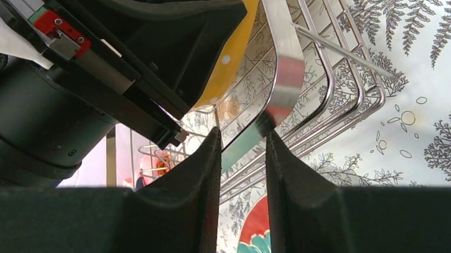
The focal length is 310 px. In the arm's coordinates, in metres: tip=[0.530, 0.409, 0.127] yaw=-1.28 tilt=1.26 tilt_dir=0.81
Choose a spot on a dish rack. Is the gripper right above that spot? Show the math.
Dish rack: at (312, 101)
Spot straight below the gripper: (248, 135)
Offset right in the picture ≈ -0.065 m (as if seen from straight overhead; perspective puts the point's pixel right of the landing spot)
Offset up in the picture ≈ 0.025 m
Picture right, in the arm's axes = (cos(yaw), sin(yaw)) = (cos(-1.28), sin(-1.28)) = (0.287, -0.958)
Picture up, in the arm's axes = (-sin(yaw), cos(yaw)) = (0.958, 0.287)
Move = offset right × picture right + offset up × picture up = -0.065 × (0.287, -0.958) + 0.025 × (0.958, 0.287) = (0.005, 0.069) m
Target = tip + move = (0.530, 0.409) + (0.005, 0.069) = (0.535, 0.478) m
Length of the move = √(0.005² + 0.069²) = 0.069 m
Lined up (within 0.02 m)? 0.069 ≥ 0.02, so no
